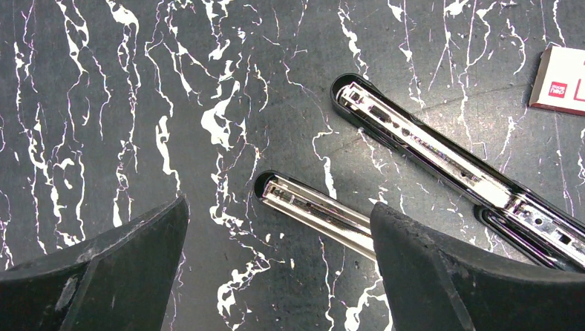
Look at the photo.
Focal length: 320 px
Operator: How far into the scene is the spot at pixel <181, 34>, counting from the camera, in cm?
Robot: 28.2cm.
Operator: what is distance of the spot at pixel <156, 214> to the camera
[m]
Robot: 0.118m.
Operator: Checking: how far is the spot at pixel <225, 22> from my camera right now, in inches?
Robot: 10.8in.
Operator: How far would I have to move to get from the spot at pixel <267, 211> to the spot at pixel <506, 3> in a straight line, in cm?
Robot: 23.5cm.
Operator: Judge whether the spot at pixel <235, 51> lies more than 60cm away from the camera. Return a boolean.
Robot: False
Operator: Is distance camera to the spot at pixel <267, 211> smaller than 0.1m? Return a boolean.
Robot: False
